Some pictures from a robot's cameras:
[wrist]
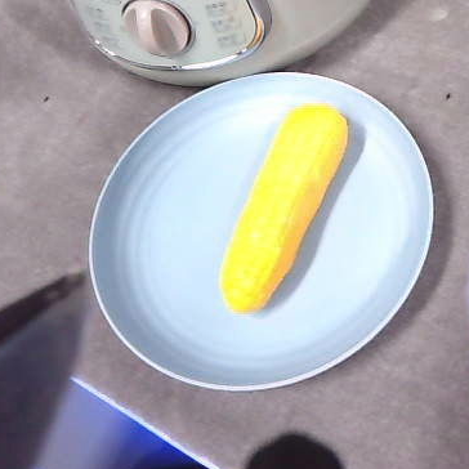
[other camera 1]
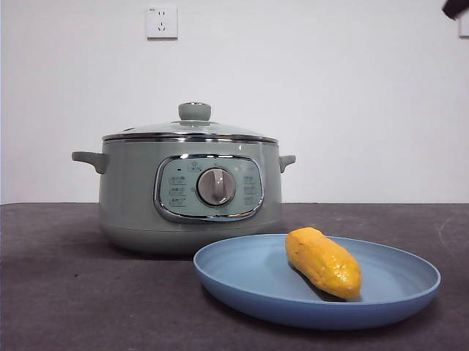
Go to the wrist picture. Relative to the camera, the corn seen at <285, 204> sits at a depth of 12.4 inches.
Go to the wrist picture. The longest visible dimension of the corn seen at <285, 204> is 5.2 inches.
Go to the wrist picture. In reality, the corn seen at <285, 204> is 1.5 inches wide.
